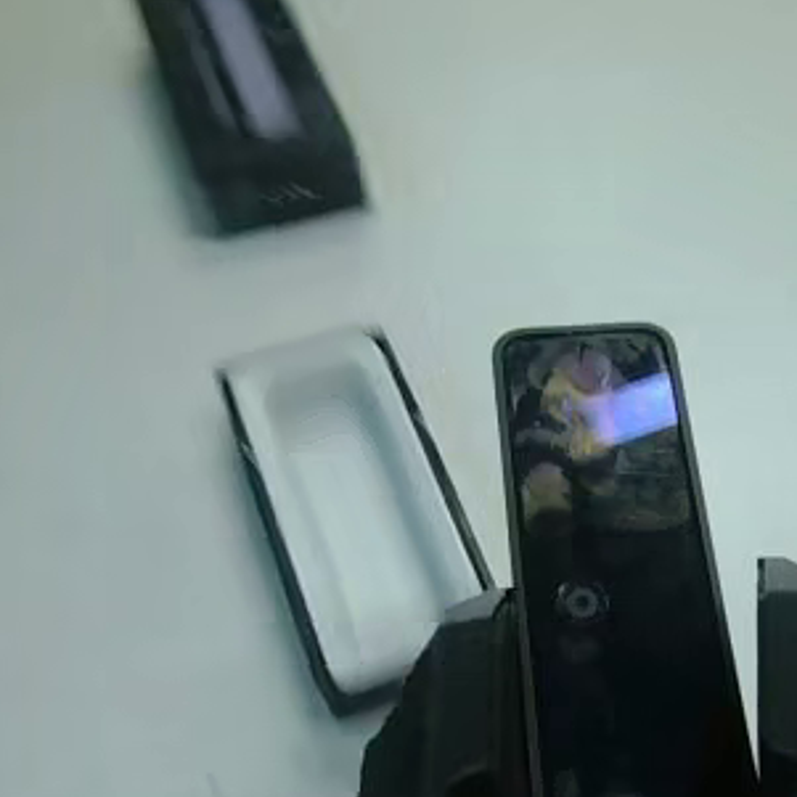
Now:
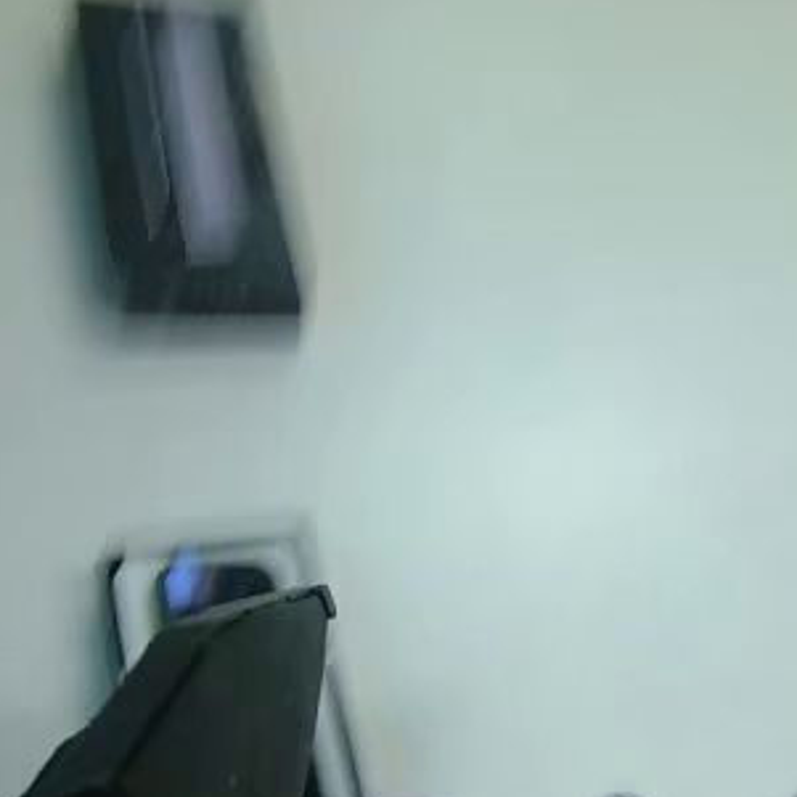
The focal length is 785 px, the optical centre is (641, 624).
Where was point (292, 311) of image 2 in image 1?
[353, 182]
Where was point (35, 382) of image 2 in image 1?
[147, 294]
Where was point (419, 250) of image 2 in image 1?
[456, 130]
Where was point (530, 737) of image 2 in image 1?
hidden
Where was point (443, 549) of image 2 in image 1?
hidden
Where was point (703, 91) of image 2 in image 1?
out of view
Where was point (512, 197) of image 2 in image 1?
[536, 70]
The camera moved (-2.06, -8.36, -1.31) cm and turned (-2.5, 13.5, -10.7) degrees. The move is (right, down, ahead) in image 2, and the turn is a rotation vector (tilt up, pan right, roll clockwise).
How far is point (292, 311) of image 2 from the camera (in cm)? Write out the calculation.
Same point in image 1: (353, 182)
Lens distortion: small
With the camera's turn undone = (353, 182) rotated by (2.5, -13.5, 10.7) degrees = (217, 10)
Shift in y = 10 - 311 = -301 px
Pixels from centre = 10 - 624 = -614 px
Depth = (focal length · move down - pixels from centre · move ahead) / shift = (785 · (-8.36) - (-614) · (-1.31)) / (-301) = (-6562.6 - 804.34) / (-301) = -7366.94 / (-301) = 24.5 cm
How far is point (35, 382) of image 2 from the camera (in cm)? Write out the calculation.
Same point in image 1: (147, 294)
Lens distortion: small
With the camera's turn undone = (147, 294) rotated by (2.5, -13.5, 10.7) degrees = (-82, 55)
Shift in y = 55 - 382 = -327 px
Pixels from centre = 55 - 624 = -569 px
Depth = (focal length · move down - pixels from centre · move ahead) / shift = (785 · (-8.36) - (-569) · (-1.31)) / (-327) = (-6562.6 - 745.39) / (-327) = -7307.99 / (-327) = 22.3 cm
